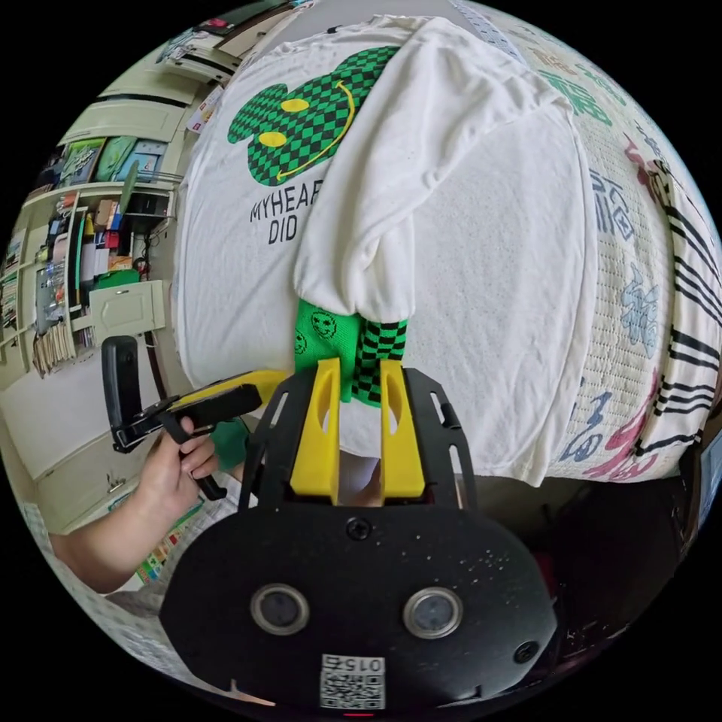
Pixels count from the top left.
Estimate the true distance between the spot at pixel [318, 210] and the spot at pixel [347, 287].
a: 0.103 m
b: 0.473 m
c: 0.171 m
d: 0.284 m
a: 0.103 m
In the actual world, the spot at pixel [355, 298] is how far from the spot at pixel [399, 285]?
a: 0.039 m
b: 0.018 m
a: 0.039 m
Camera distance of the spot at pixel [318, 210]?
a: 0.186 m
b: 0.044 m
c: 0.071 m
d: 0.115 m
a: 0.186 m
